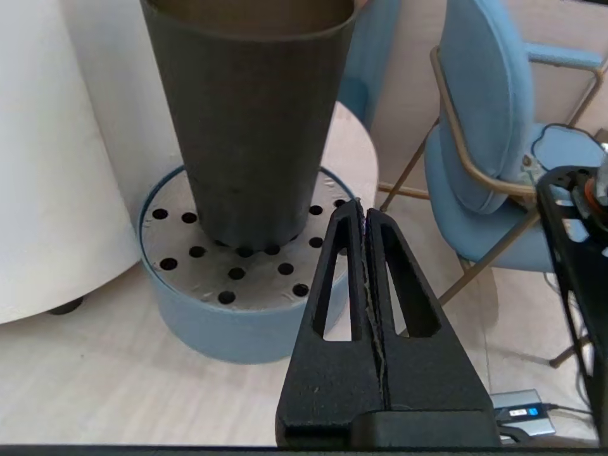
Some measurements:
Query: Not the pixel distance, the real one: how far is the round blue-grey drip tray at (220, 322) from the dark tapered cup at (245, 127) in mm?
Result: 93 mm
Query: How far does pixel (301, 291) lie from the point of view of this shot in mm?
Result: 198 mm
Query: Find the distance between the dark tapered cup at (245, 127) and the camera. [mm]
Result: 149 mm
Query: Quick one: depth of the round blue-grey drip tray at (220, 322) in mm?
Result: 194 mm
